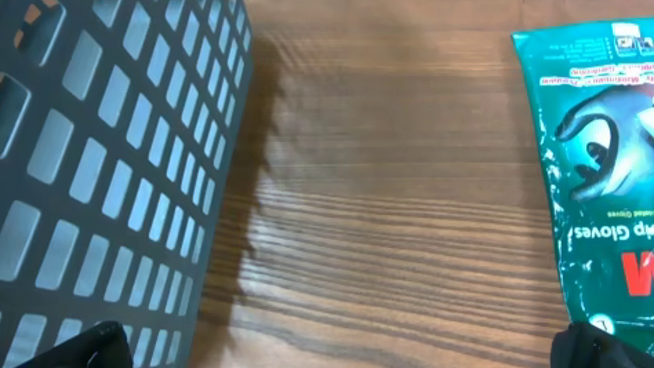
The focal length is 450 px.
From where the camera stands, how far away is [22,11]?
15.3 centimetres

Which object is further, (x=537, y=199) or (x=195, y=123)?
(x=537, y=199)

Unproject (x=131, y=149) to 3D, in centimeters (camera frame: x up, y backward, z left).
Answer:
(1.7, -22.5, 9.6)

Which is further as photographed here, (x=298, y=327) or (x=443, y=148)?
(x=443, y=148)

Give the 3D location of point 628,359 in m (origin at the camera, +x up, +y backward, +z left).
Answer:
(-0.030, -0.073, -0.052)

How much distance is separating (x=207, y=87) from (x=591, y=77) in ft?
0.98

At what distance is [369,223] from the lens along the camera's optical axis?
361 millimetres

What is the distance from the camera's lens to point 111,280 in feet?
0.72

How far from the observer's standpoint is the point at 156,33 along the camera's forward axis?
23.7cm

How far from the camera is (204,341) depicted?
1.153ft

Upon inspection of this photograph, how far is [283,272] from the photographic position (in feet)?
1.18

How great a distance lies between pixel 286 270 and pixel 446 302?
0.414 ft

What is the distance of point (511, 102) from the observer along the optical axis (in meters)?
0.38

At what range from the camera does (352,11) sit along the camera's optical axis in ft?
1.46

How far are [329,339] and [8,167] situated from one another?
9.54 inches

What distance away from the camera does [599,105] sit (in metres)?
0.34

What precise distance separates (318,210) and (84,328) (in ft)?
0.67

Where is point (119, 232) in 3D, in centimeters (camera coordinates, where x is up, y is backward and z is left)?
(-2.4, -22.3, 10.1)

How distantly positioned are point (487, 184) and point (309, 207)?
0.480 feet

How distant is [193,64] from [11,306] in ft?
0.56

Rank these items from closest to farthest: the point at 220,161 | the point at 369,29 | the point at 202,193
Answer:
1. the point at 202,193
2. the point at 220,161
3. the point at 369,29

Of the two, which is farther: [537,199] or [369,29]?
[369,29]

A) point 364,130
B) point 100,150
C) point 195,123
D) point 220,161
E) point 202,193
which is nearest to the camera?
point 100,150
